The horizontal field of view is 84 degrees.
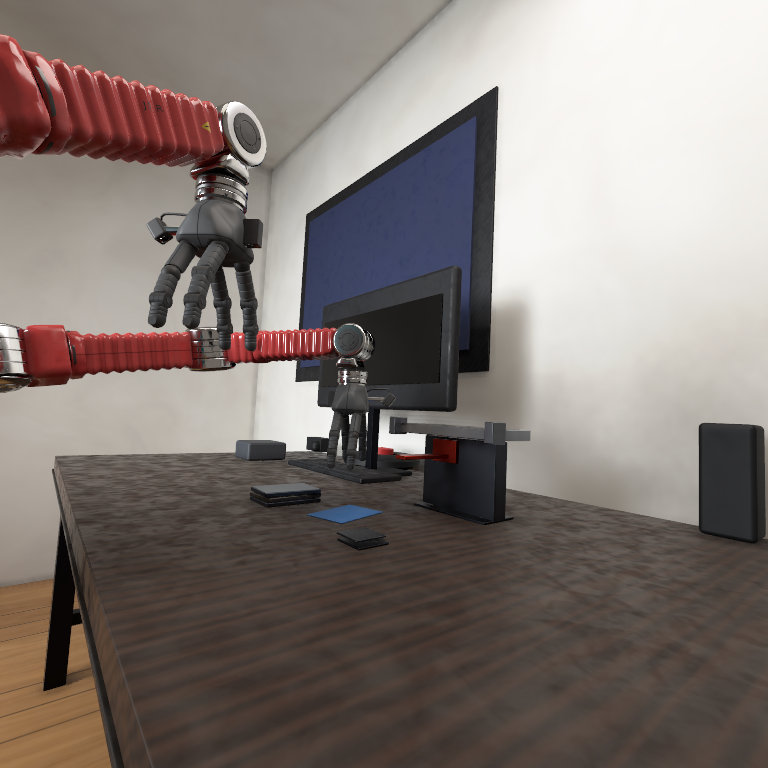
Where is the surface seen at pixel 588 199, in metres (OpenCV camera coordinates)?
(0.599, -0.541, 1.236)

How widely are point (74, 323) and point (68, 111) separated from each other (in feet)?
8.098

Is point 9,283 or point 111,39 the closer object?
point 111,39

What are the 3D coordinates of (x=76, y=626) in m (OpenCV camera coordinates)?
(-1.307, 1.030, 1.792)

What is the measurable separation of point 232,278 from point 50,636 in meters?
2.167

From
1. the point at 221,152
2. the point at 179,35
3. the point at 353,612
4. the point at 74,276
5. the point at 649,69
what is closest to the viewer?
the point at 353,612

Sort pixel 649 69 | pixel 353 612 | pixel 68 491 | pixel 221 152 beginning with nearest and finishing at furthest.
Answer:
pixel 353 612
pixel 221 152
pixel 68 491
pixel 649 69

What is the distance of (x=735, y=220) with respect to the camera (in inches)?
37.98

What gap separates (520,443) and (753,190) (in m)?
0.836

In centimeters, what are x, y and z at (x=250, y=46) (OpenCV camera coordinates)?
(-64.4, -162.9, 203.6)

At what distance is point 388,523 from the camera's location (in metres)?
0.794

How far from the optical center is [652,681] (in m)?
0.341

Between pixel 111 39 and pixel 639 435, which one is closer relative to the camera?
pixel 639 435

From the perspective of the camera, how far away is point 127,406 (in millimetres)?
2486

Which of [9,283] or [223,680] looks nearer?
[223,680]

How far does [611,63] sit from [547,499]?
1256 mm

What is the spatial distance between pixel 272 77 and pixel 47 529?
2.671m

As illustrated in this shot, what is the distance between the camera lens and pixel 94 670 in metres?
0.392

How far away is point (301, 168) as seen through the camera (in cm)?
273.3

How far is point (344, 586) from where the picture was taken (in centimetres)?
49.7

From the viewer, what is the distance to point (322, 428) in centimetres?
226.7

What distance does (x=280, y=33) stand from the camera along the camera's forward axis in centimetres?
195.7

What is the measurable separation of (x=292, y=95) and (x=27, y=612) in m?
2.875
